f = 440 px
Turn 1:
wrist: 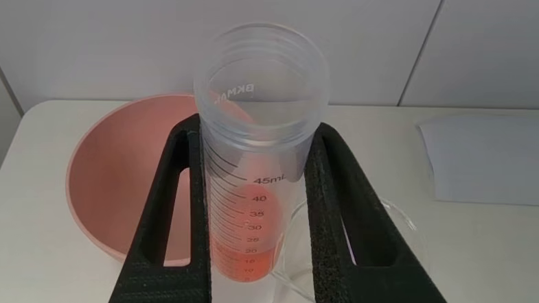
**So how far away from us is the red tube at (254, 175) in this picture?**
0.114m

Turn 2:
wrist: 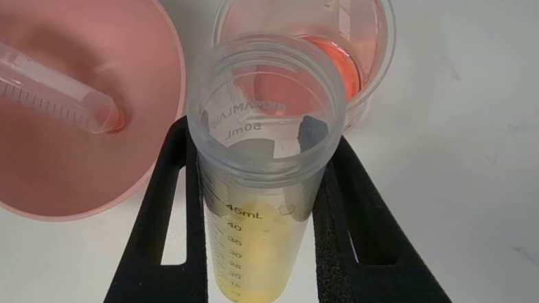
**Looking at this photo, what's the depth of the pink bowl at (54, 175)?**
0.281m

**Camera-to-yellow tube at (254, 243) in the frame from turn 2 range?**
0.122m

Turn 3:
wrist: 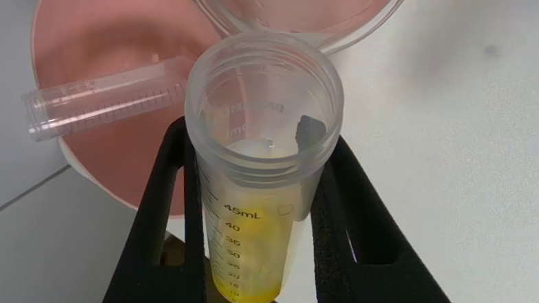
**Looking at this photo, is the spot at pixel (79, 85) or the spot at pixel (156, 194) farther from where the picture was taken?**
The spot at pixel (79, 85)

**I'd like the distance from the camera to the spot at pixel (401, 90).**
0.246m

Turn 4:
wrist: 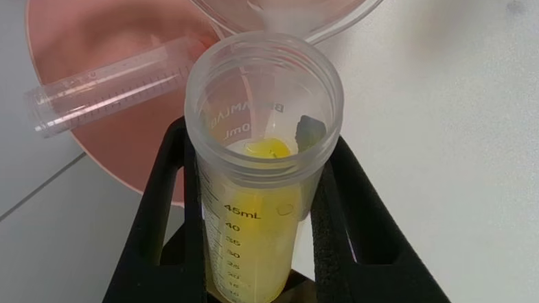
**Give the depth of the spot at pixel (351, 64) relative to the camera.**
0.248m

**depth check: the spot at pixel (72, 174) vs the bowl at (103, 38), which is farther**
The spot at pixel (72, 174)

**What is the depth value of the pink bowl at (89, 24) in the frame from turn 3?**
0.264m

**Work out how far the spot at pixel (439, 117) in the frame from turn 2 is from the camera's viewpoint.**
0.295m

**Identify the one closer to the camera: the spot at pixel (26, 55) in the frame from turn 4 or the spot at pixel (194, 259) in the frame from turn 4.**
The spot at pixel (194, 259) in the frame from turn 4

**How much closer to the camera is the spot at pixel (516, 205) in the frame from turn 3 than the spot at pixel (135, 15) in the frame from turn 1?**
0.118m

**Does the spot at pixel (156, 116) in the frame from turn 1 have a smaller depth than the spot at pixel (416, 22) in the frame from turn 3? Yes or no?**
No

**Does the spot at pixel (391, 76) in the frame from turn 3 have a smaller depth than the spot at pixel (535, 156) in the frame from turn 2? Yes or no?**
Yes

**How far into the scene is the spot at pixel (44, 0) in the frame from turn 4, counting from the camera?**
0.225m

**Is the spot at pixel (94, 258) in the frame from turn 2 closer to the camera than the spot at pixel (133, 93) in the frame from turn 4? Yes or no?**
No

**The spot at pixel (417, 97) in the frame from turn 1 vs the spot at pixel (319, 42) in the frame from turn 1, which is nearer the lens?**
The spot at pixel (319, 42) in the frame from turn 1

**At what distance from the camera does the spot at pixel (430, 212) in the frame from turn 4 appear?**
0.281m

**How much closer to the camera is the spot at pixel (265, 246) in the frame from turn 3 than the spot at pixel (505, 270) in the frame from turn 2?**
0.160m

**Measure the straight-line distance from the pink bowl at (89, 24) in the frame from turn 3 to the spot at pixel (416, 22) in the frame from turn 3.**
0.188m

